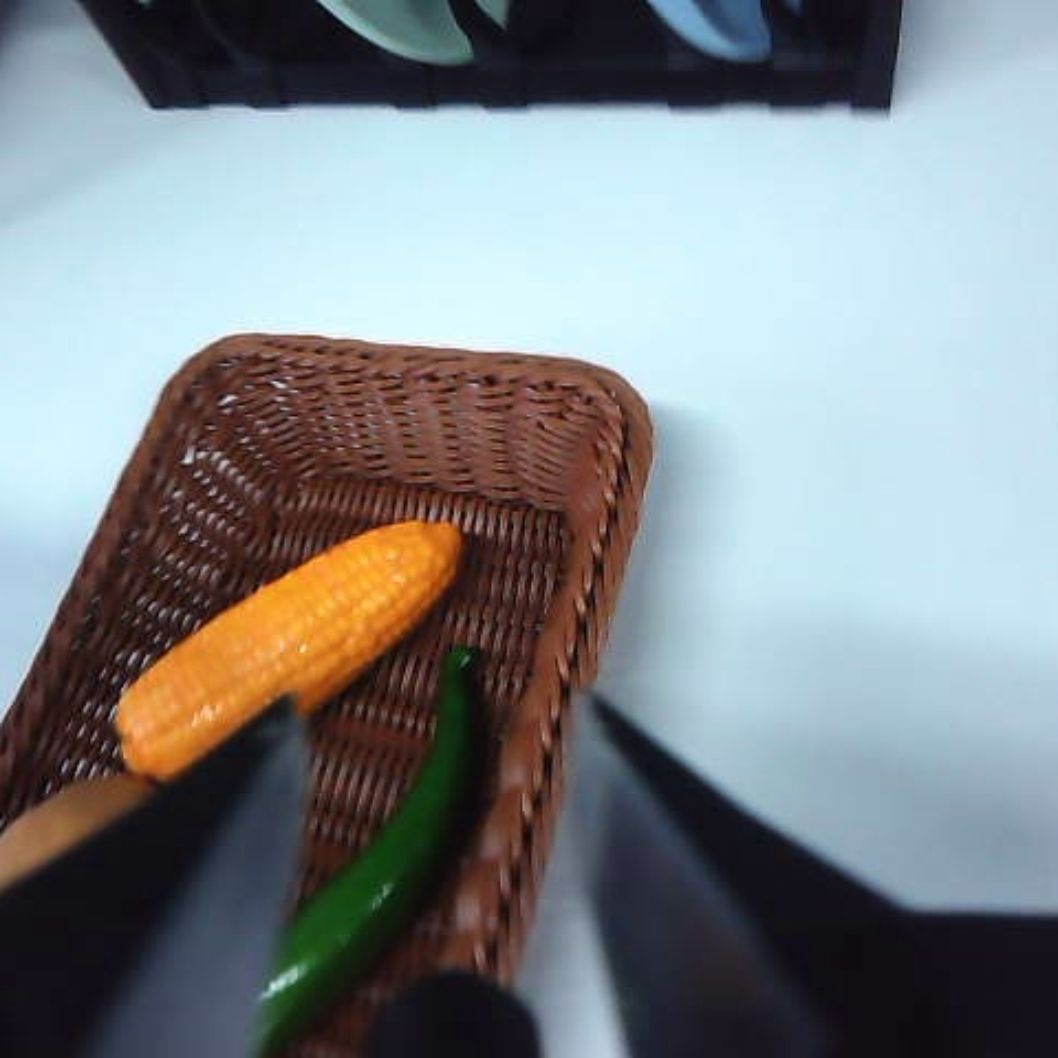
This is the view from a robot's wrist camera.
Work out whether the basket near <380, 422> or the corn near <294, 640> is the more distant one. The basket
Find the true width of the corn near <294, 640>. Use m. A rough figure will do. 0.04 m
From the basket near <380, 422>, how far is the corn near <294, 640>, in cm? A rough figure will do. 10 cm
